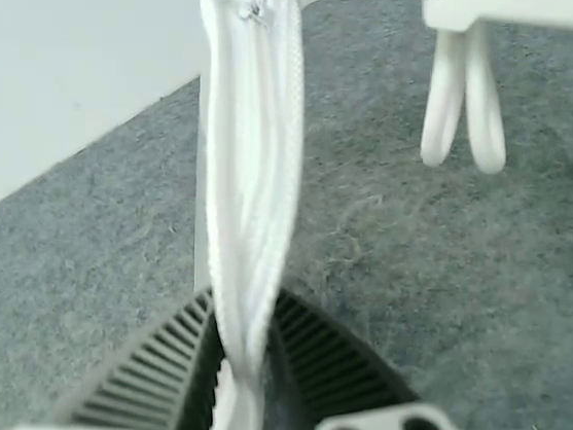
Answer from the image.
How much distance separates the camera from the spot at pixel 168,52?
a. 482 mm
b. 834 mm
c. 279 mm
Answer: a.
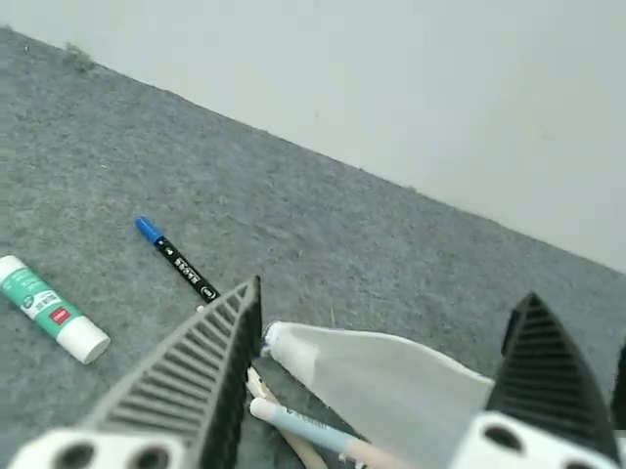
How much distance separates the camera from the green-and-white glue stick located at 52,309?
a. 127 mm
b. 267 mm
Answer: b.
